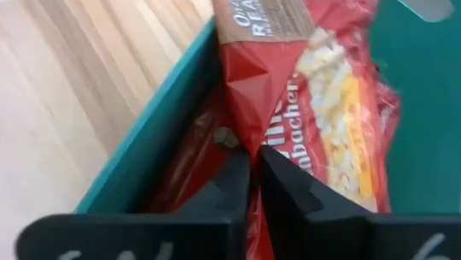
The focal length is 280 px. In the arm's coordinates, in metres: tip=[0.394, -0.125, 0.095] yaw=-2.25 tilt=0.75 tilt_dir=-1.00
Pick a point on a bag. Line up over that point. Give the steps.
Bag: at (245, 127)
Where the gripper would land: (203, 179)
Gap right in the picture ≈ -0.008 m (measured in the arm's xy plane; from this camera angle, the point appears right of the landing spot)
Gap up in the picture ≈ 0.007 m
Picture right, in the arm's axes = (cos(yaw), sin(yaw)) = (cos(-2.25), sin(-2.25)) = (-0.628, -0.778)
Picture up, in the arm's axes = (-sin(yaw), cos(yaw)) = (0.778, -0.628)
Move = gap right × picture right + gap up × picture up = -0.008 × (-0.628, -0.778) + 0.007 × (0.778, -0.628) = (0.010, 0.002) m
New position = tip + move = (0.394, -0.125) + (0.010, 0.002) = (0.404, -0.123) m
Length of the move = √(0.010² + 0.002²) = 0.010 m
Already lined up (within 0.02 m)? 0.010 < 0.02, so yes
